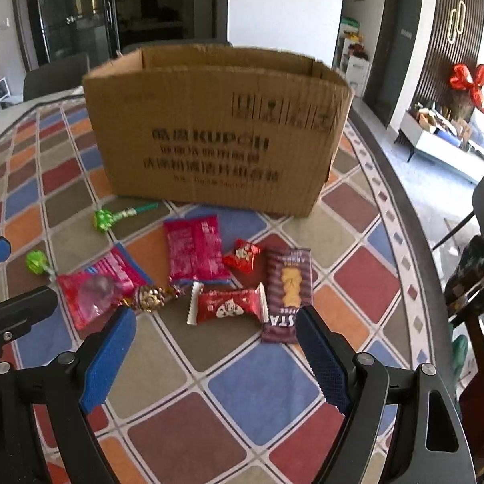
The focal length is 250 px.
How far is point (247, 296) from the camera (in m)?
0.189
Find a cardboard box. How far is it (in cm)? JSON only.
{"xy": [219, 125], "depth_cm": 18.7}
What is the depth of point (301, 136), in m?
0.180
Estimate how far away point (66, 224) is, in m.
0.260
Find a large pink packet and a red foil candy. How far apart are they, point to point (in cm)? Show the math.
Large pink packet: pixel (193, 239), depth ≈ 22.7 cm
Red foil candy: pixel (208, 304), depth ≈ 18.8 cm
Difference across the image ≈ 5.3 cm
Depth difference = 22.7 − 18.8 = 3.9 cm
Distance = √(difference across the image² + depth difference²) = √(5.3² + 3.9²) = 6.6 cm
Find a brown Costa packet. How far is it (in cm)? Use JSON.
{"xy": [288, 266], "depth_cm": 21.7}
